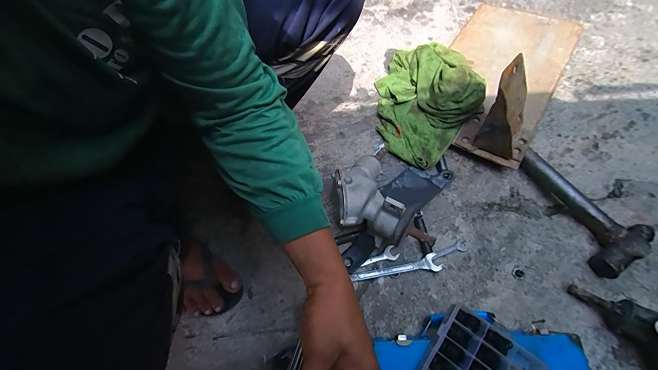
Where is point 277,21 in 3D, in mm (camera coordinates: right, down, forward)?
(-55, -177, 303)

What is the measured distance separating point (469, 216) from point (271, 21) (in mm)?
504

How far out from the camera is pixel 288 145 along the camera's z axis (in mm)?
313

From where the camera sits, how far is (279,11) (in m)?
0.298

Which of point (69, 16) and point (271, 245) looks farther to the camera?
point (271, 245)

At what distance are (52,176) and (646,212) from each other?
2.889ft

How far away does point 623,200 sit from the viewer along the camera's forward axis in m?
0.554

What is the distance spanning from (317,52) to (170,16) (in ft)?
0.596

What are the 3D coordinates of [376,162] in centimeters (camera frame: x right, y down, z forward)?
(9.0, -4.3, 54.0)

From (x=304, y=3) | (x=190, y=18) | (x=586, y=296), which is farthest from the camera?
(x=586, y=296)

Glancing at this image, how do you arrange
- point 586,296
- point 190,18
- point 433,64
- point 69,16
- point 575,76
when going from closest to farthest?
point 69,16
point 190,18
point 586,296
point 433,64
point 575,76

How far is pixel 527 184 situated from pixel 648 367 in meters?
0.341

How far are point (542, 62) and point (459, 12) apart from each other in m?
0.282

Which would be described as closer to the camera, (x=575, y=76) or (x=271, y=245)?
(x=271, y=245)

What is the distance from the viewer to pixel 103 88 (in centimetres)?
21.6

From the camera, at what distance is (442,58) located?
0.647 meters

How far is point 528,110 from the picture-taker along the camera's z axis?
62.2 cm

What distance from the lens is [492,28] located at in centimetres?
78.6

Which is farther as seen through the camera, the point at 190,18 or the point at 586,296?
the point at 586,296

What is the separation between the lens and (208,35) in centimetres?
23.0

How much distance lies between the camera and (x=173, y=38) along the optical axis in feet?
0.728

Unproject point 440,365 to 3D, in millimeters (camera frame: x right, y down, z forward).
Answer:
(150, 243, 379)

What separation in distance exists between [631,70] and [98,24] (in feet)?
3.735
